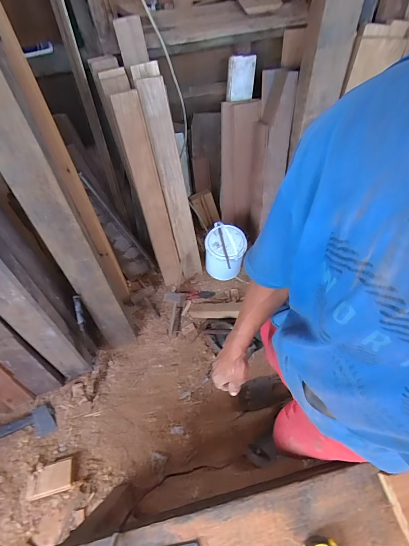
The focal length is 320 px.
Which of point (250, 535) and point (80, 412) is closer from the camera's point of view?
point (250, 535)

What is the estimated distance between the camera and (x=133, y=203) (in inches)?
62.26

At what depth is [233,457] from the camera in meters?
1.154

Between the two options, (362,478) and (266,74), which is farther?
(266,74)

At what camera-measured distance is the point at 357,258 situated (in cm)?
24.6

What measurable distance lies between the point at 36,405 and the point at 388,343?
1416 mm

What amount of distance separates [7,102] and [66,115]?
57.3cm

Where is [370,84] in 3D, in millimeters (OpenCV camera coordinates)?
(118, -132, 231)

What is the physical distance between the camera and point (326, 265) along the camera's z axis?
0.968ft

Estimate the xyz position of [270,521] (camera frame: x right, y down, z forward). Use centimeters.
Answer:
(13.7, 51.7, 61.9)

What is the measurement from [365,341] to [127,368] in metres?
1.241

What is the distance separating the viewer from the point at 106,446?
3.977ft

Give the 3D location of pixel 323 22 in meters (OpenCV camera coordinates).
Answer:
(0.396, -0.819, 1.094)

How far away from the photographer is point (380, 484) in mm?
626

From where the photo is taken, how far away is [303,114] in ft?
4.121

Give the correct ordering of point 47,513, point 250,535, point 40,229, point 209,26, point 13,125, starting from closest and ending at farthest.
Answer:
point 250,535 < point 13,125 < point 40,229 < point 47,513 < point 209,26

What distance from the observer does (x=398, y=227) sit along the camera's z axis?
21.2cm

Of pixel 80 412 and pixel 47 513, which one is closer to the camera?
pixel 47 513

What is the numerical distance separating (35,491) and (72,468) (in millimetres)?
141

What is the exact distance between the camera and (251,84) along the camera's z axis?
140.9 cm

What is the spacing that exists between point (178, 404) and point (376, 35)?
161.4cm

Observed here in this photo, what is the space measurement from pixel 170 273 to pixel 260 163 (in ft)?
2.162

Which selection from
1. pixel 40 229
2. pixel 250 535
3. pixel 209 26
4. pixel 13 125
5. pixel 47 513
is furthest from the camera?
pixel 209 26
